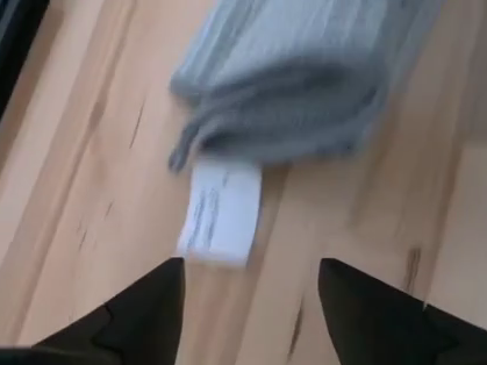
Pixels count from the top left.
the tag left-right relation to gripper = left
forward end effector travel left to the tag (centimetres) = 7.5
